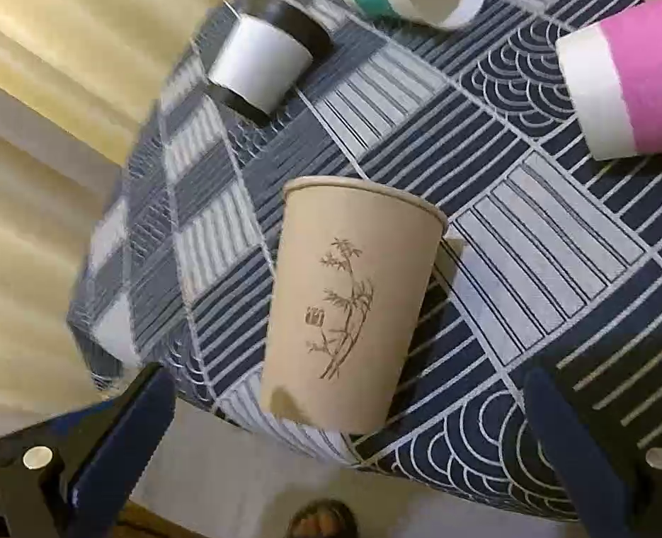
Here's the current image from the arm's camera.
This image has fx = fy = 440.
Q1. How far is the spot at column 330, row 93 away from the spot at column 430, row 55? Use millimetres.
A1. 79 millimetres.

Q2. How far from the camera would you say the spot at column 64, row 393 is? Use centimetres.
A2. 84.7 centimetres.

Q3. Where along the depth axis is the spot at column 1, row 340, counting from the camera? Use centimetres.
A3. 72.7 centimetres.

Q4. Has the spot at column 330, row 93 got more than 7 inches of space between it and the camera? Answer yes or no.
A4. Yes.

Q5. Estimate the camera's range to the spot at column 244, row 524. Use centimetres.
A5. 71.4 centimetres.

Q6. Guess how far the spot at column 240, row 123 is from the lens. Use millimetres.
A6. 356 millimetres.

